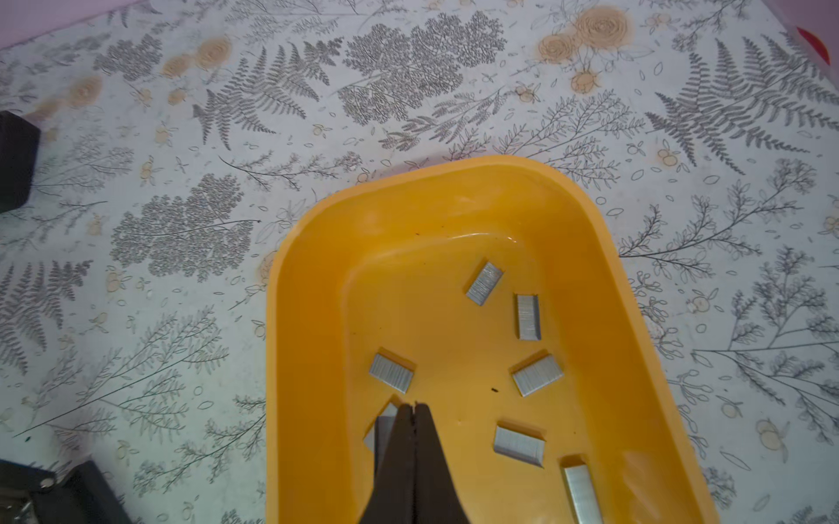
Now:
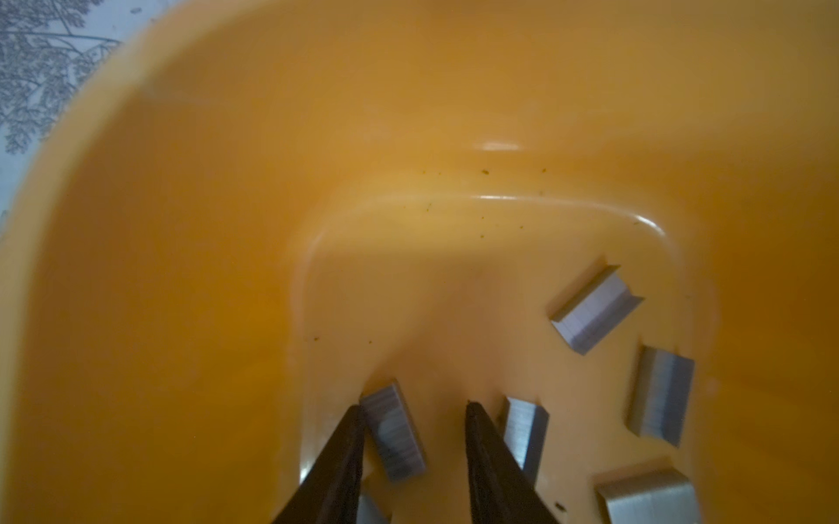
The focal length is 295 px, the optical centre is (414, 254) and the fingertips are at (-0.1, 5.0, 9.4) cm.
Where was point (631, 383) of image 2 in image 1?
[513, 314]
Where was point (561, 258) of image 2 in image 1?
[464, 263]
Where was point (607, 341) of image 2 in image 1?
[493, 295]
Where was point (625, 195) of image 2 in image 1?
[485, 227]
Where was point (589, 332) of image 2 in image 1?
[484, 294]
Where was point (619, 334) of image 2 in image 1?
[499, 291]
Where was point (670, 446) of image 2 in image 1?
[541, 341]
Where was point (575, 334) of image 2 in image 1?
[477, 296]
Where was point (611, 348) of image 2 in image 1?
[499, 299]
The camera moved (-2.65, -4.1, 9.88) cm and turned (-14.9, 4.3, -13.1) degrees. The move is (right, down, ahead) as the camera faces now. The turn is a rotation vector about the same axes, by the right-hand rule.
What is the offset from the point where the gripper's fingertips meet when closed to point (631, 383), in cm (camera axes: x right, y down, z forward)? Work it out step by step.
In image 1: (513, 314)
Lens distortion: small
Corrected for the turn = (513, 314) rotated by (14.9, -4.3, 13.1) degrees = (480, 254)
Shift in x = 480 − 631 = -151 px
Pixels from centre = 480 − 414 = 66 px
Depth = (focal length × move right − pixels from centre × move ahead) ÷ shift = (295 × (-2.65) − 66 × 9.88) ÷ (-151) = (-781.75 − 652.08) ÷ (-151) = -1433.83 ÷ (-151) = 9.5 cm
Right of the camera ≈ 7.0 cm
Down from the camera ≈ 3.9 cm
Offset = (right, down, depth) − fingertips = (7.0, 3.9, 9.5) − (-0.1, 5.0, 9.4) = (7.1, -1.1, 0.1) cm
Between the fingers? no
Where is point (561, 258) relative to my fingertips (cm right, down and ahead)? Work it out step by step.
In image 1: (464, 263)
Lens distortion: small
Corrected for the turn = (464, 263) rotated by (14.9, -4.3, 13.1) degrees = (448, 195)
Shift in x = 448 − 561 = -113 px
Pixels from centre = 448 − 414 = 34 px
Depth = (focal length × move right − pixels from centre × move ahead) ÷ shift = (295 × (-2.65) − 34 × 9.88) ÷ (-113) = (-781.75 − 335.92) ÷ (-113) = -1117.67 ÷ (-113) = 9.9 cm
Right of the camera = (x − centre x) × depth ÷ focal length = (561 − 414) × 9.9 ÷ 295 = 4.9 cm
Down from the camera = (y − centre y) × depth ÷ focal length = (258 − 254) × 9.9 ÷ 295 = 0.1 cm
Offset = (right, down, depth) − fingertips = (4.9, 0.1, 9.9) − (-0.1, 5.0, 9.4) = (5.0, -4.9, 0.5) cm
Between the fingers? no
